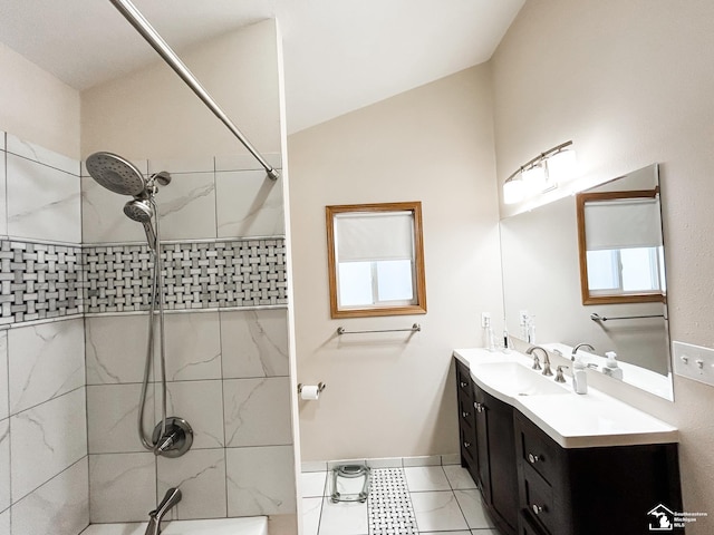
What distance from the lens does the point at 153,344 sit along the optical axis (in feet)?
4.78

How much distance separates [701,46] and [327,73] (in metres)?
1.74

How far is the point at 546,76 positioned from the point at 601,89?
559mm

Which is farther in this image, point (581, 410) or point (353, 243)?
point (353, 243)

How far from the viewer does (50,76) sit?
139 cm

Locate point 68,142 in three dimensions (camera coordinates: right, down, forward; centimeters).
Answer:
(-121, -53, 146)

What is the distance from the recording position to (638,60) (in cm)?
136

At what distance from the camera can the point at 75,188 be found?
1.47m

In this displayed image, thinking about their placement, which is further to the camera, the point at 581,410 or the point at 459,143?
the point at 459,143

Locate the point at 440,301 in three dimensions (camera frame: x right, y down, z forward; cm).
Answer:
(66, 27, 275)

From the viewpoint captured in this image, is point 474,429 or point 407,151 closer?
point 474,429

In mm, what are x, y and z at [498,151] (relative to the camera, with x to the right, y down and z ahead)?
(1118, -924, 2744)

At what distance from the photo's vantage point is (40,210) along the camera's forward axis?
1.31 meters

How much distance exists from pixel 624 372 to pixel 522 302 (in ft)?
3.16

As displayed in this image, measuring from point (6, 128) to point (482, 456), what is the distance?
274 centimetres

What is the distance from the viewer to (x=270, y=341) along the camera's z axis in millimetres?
1491

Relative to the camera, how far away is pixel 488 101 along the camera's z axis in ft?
9.25

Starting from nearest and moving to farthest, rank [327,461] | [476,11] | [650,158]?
1. [650,158]
2. [476,11]
3. [327,461]

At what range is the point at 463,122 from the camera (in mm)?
2807

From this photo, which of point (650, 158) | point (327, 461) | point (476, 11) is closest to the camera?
point (650, 158)

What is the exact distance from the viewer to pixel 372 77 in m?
2.42

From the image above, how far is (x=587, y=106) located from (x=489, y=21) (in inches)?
40.7

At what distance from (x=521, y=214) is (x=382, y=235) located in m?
1.03
